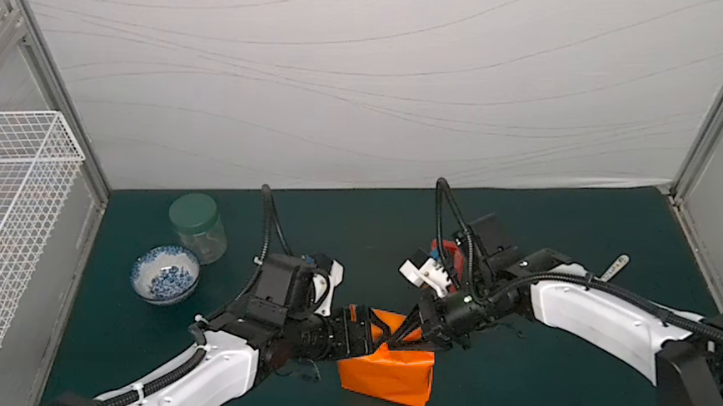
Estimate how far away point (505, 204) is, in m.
1.21
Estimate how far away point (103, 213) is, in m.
1.22
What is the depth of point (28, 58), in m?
1.00
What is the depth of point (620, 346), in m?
0.59
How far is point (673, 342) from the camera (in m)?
0.53
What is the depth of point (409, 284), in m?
0.87
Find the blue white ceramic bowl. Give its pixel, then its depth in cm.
(165, 274), 109.5 cm
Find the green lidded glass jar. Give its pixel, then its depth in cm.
(196, 218), 105.6 cm
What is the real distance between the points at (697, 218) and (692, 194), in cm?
5.1
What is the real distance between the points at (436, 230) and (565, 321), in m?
0.27
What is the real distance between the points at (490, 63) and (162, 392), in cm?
80.0
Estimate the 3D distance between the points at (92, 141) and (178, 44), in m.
0.29
